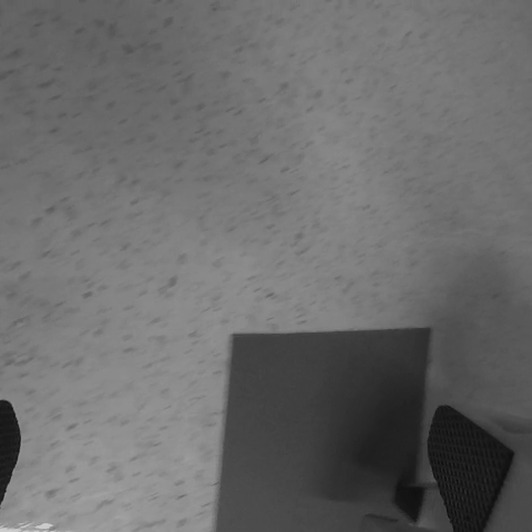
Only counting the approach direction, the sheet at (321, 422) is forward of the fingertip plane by 132mm.
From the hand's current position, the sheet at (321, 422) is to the right.
